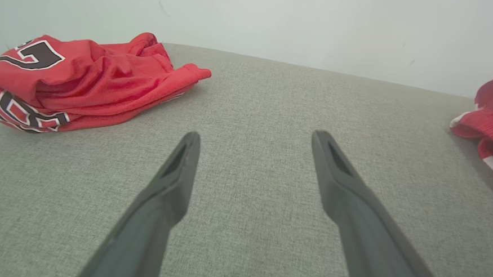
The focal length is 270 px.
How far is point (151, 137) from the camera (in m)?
0.262
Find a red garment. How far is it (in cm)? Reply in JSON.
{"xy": [63, 85], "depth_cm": 24.1}
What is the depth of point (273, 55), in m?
0.643
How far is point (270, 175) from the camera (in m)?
0.237
